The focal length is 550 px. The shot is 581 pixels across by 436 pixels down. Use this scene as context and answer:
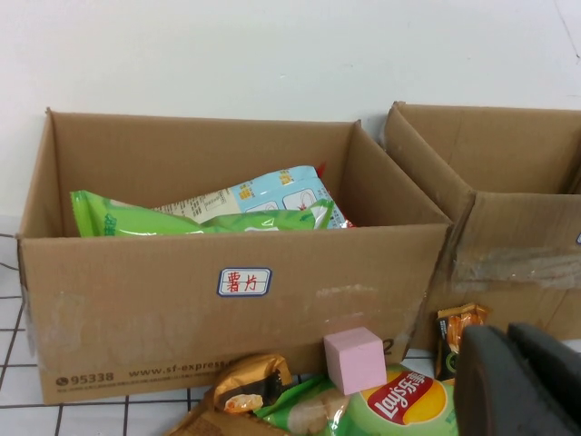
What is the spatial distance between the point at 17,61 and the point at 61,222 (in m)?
0.150

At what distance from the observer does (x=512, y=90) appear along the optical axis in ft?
2.035

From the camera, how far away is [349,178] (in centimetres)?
60.8

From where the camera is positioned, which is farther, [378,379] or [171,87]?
[171,87]

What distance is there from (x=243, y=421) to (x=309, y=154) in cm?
29.3

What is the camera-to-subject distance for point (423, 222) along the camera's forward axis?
1.556 feet

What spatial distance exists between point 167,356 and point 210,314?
50 millimetres

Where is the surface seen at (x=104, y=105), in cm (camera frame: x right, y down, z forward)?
(-17.6, -11.6, 53.3)

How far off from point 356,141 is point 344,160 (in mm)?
28

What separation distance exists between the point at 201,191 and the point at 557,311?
38.0cm

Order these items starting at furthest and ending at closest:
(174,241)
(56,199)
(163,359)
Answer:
(56,199) → (163,359) → (174,241)

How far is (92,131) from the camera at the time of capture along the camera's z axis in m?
0.518

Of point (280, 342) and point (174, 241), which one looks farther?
point (280, 342)

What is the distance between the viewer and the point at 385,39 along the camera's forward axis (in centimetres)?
55.3

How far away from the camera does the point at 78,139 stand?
0.519 m

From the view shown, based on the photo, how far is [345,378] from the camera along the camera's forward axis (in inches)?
16.87

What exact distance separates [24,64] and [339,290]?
34.5 cm

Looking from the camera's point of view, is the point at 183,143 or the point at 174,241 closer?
the point at 174,241

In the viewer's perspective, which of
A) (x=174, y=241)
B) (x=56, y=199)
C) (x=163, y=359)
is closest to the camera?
(x=174, y=241)

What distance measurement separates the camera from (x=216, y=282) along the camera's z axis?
38.6 cm

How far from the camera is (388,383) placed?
0.447 m

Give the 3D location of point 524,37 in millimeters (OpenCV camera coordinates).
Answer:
(251, -199, 585)

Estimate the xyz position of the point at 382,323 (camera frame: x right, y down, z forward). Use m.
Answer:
(0.082, 0.084, 0.469)
